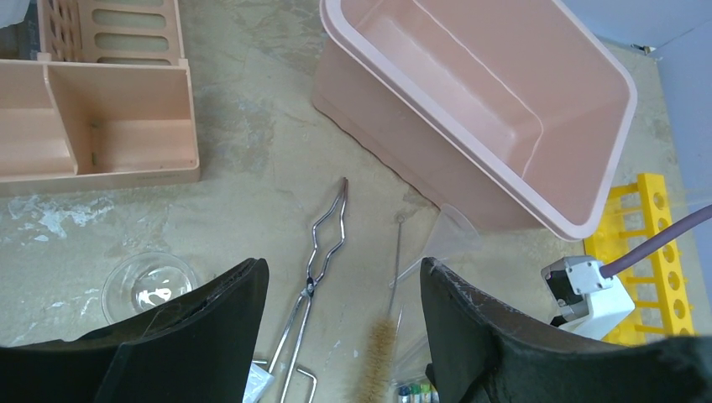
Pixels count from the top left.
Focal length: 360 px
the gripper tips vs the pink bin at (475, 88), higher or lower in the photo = lower
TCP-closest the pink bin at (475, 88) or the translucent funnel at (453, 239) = the translucent funnel
